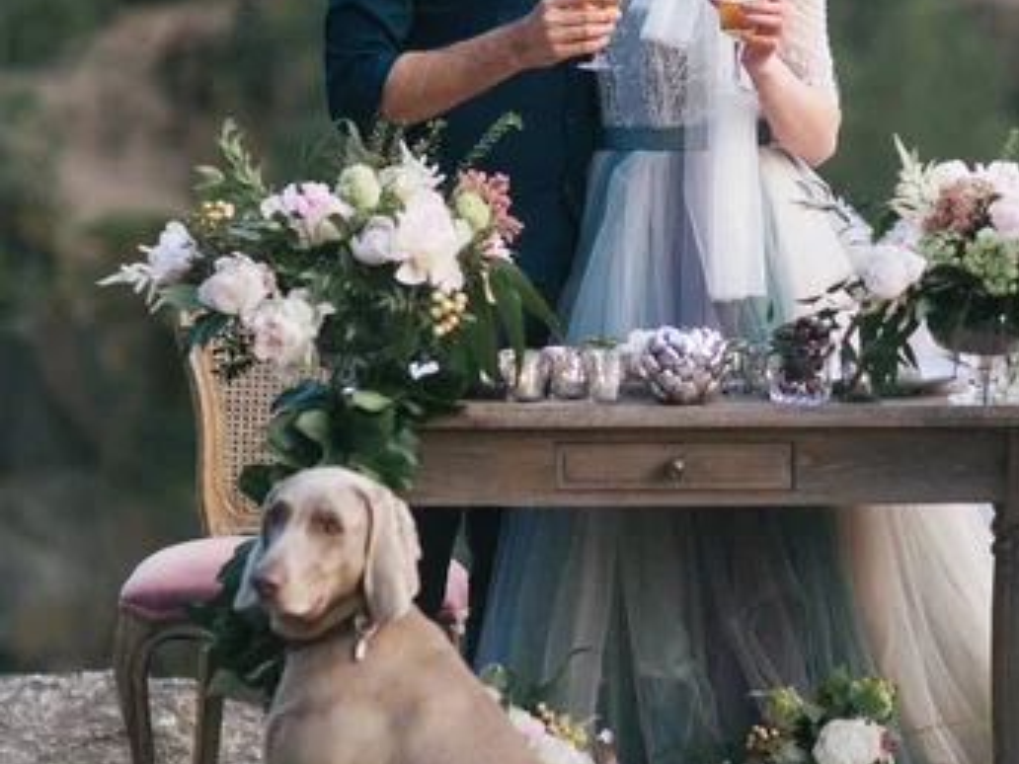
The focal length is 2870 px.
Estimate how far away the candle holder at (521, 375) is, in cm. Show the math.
Opposite edges: (526, 350), (525, 402)
Actual size ≈ 8.6 cm
Apparent size = √((526 − 525)² + (402 − 350)²) = 52 px
Distance = focal length × actual size / apparent size = 2870 × 8.6 / 52 = 474.7 cm
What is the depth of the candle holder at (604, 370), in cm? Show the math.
Opposite edges: (603, 347), (604, 402)
Actual size ≈ 9.1 cm
Apparent size = √((604 − 603)² + (402 − 347)²) = 55 px
Distance = focal length × actual size / apparent size = 2870 × 9.1 / 55 = 474.9 cm
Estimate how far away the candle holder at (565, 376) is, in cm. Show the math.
Opposite edges: (567, 346), (567, 400)
Actual size ≈ 8.9 cm
Apparent size = 400 − 346 = 54 px
Distance = focal length × actual size / apparent size = 2870 × 8.9 / 54 = 473.0 cm
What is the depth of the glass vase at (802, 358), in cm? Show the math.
Opposite edges: (806, 315), (806, 402)
Actual size ≈ 14.2 cm
Apparent size = 402 − 315 = 87 px
Distance = focal length × actual size / apparent size = 2870 × 14.2 / 87 = 468.4 cm
